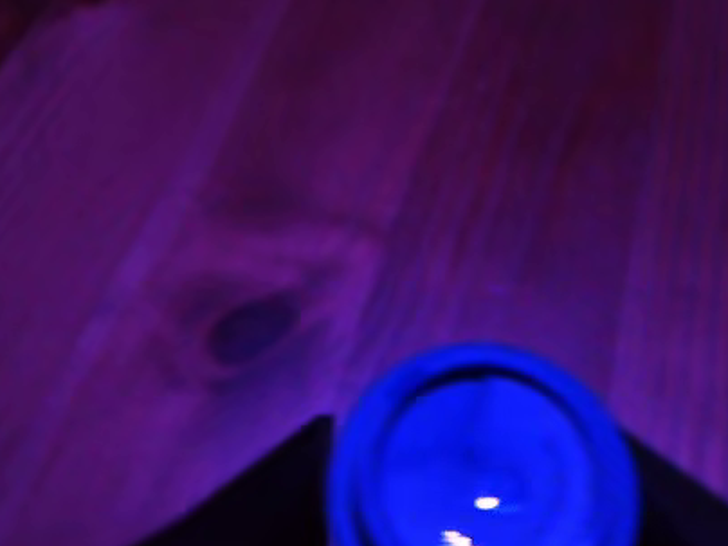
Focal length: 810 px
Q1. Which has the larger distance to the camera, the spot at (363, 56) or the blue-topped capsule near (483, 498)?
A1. spot at (363, 56)

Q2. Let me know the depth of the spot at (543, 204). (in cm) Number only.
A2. 16.3

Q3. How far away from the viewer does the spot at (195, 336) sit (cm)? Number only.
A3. 14.9

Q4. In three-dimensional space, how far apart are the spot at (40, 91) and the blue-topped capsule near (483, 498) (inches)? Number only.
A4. 5.3

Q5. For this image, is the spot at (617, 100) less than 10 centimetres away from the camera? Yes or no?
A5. No

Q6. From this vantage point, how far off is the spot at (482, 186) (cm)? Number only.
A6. 16.5

